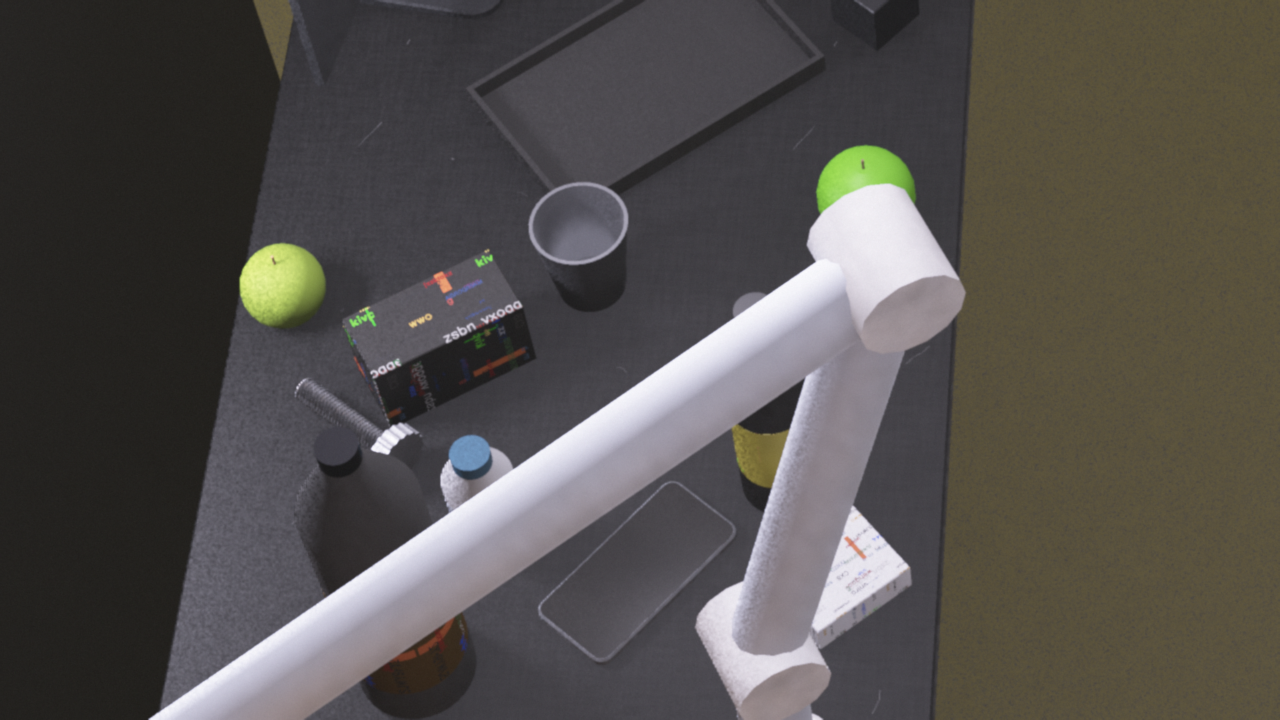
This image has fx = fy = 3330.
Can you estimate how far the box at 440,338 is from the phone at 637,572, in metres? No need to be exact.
about 0.2 m

